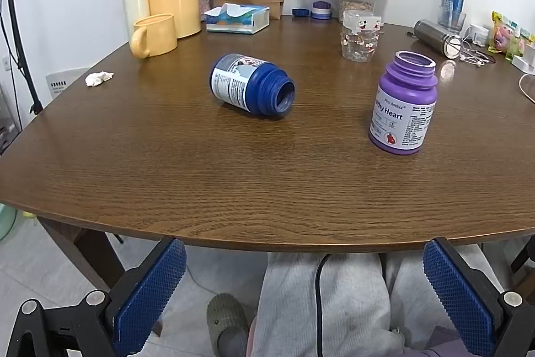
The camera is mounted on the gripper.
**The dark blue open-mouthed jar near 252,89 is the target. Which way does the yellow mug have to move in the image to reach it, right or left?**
right

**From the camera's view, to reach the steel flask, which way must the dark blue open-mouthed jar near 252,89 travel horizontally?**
right

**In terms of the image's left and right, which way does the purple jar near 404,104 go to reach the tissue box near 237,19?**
left

